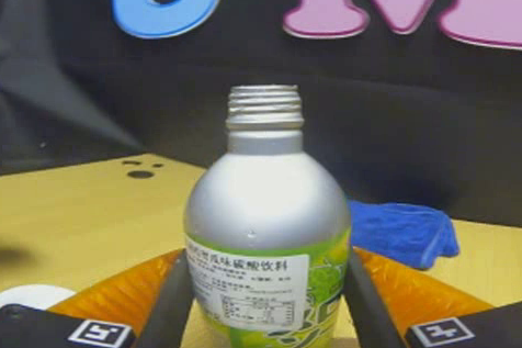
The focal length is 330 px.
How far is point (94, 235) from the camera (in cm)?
36.4
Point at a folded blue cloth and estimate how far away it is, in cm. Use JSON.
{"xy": [403, 231], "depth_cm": 40.1}
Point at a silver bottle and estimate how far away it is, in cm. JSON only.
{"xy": [267, 234], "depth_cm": 10.4}
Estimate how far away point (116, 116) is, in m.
0.729
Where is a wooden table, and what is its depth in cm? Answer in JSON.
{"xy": [79, 223], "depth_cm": 38.7}
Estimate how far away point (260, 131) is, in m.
0.115
